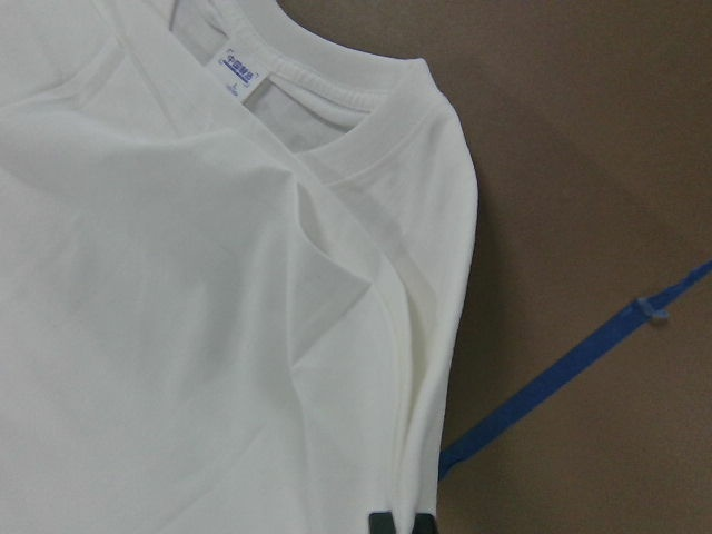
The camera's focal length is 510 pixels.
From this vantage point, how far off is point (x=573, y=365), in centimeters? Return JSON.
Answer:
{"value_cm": 23}
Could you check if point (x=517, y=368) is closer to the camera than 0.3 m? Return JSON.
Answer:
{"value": true}
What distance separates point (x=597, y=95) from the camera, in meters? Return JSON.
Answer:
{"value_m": 0.23}
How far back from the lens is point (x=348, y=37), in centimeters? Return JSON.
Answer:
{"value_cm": 26}
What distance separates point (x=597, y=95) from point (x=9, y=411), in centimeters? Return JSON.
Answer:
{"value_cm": 36}
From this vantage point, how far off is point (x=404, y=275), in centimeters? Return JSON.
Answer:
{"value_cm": 23}
